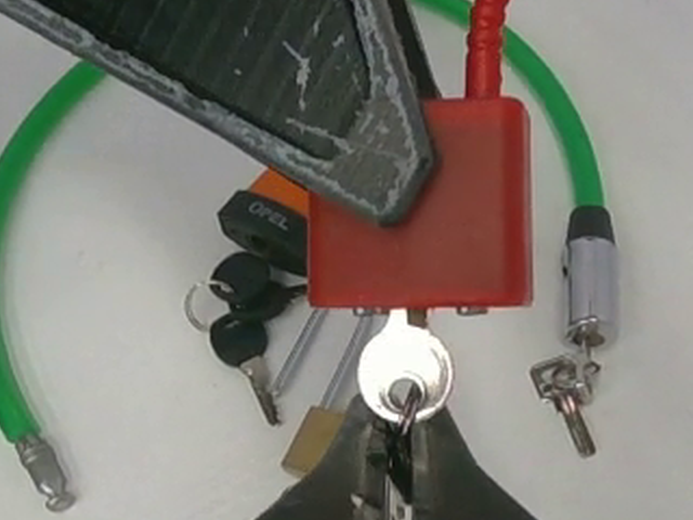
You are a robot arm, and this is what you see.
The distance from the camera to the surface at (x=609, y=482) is 30 cm.
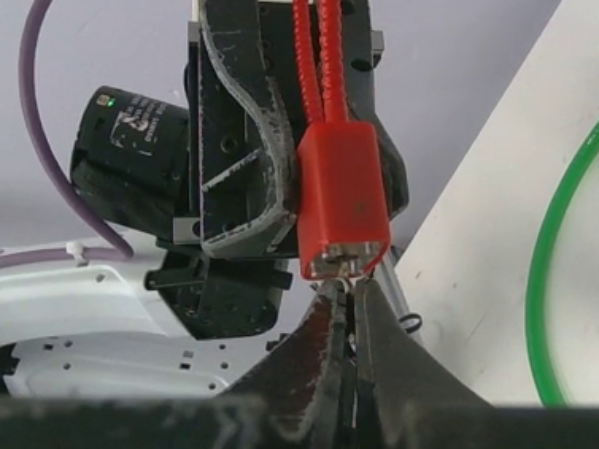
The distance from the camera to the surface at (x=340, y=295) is 13 cm.
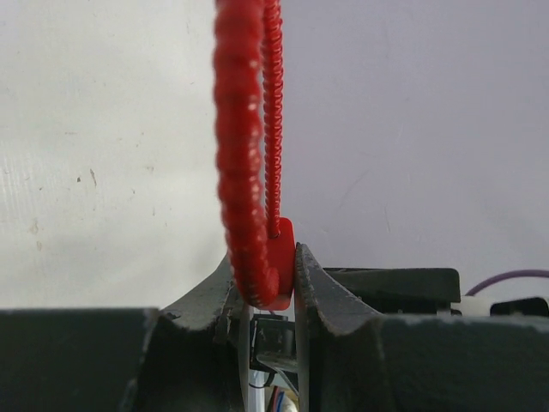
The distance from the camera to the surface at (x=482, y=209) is 70 cm.
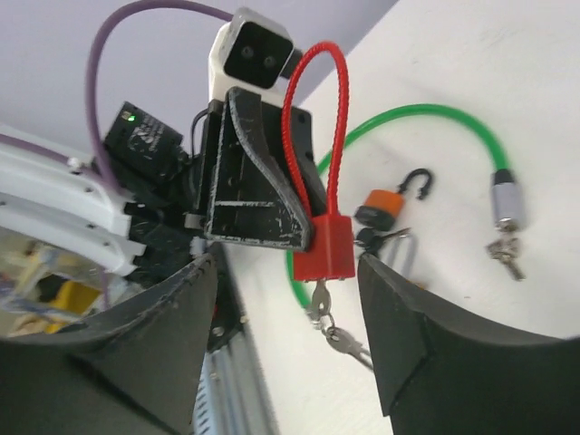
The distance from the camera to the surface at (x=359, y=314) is 37 cm.
